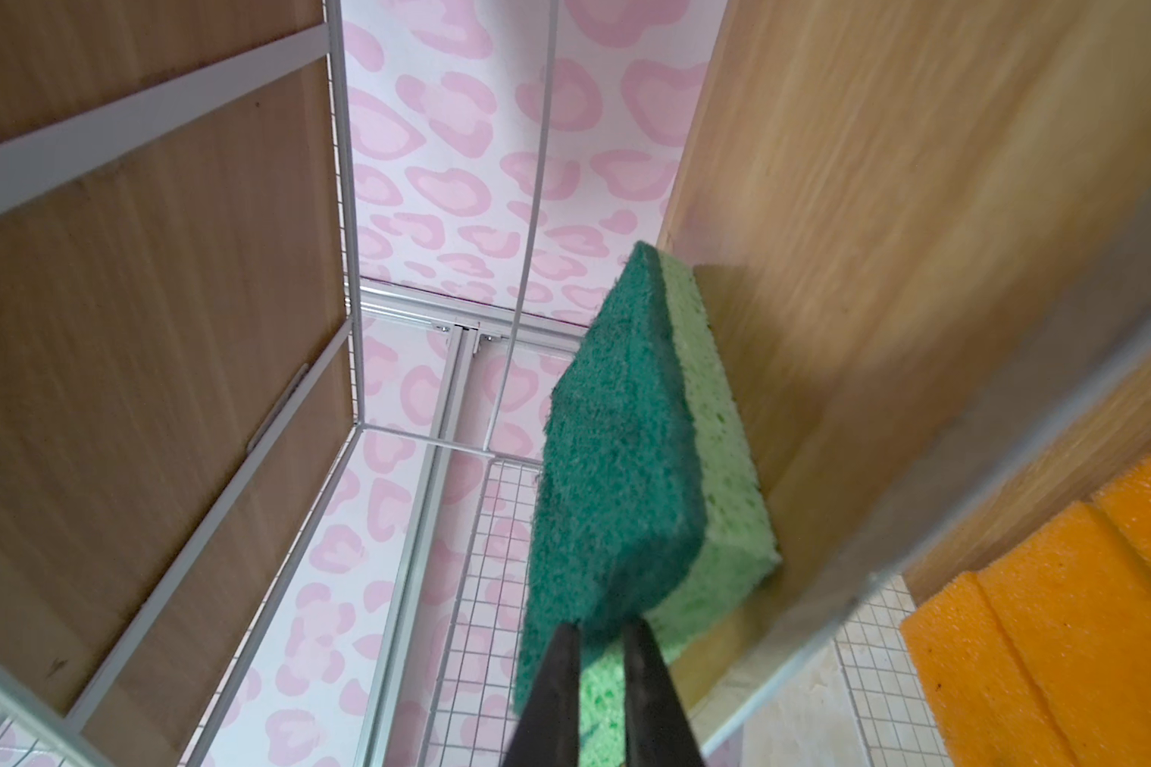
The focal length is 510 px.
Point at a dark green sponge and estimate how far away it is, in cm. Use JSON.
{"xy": [629, 563], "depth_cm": 9.0}
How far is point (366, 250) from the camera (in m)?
0.579
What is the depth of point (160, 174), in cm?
13.2
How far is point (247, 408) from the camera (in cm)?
20.2
